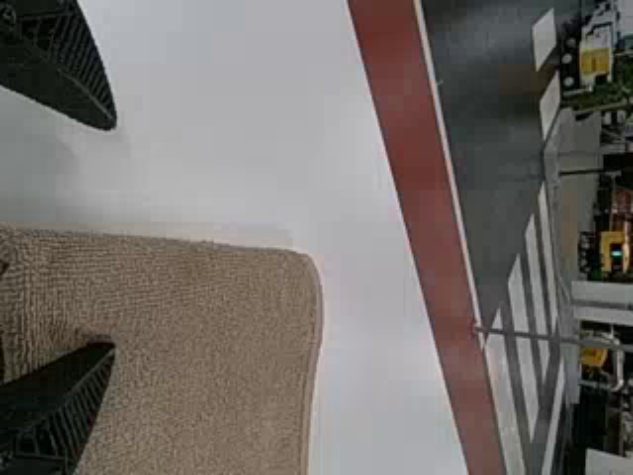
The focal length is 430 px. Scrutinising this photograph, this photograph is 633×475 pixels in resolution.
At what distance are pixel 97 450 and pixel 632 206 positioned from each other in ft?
39.63

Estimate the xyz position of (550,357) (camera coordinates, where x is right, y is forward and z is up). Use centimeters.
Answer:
(305.1, 581.3, -156.7)

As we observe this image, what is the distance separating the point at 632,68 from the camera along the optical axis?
24.450 ft

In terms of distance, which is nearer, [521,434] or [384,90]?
[384,90]

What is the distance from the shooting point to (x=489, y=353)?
11.815 ft

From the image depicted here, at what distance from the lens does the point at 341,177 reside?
1.155 feet

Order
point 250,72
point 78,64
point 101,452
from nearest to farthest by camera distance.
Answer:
point 78,64
point 101,452
point 250,72

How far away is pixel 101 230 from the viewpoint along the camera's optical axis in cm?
18.9

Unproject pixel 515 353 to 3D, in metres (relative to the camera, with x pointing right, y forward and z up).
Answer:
(1.901, 4.257, -1.114)

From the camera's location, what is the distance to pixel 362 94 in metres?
0.38

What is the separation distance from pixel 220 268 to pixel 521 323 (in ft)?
16.03

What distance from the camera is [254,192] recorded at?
26.9 cm

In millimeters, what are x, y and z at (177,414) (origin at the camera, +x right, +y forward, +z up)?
(-71, 211, -89)

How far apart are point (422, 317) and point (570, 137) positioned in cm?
785.3

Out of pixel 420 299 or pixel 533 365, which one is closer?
pixel 420 299

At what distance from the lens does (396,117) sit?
2.37 meters

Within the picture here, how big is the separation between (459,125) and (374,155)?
2955 millimetres

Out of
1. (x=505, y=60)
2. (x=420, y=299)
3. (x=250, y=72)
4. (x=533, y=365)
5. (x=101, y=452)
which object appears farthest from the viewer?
(x=533, y=365)

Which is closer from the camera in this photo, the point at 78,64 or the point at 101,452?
the point at 78,64

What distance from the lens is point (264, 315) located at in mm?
255

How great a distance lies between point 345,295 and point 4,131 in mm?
261

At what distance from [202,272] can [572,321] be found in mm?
7889

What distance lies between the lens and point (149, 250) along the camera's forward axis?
0.646 ft
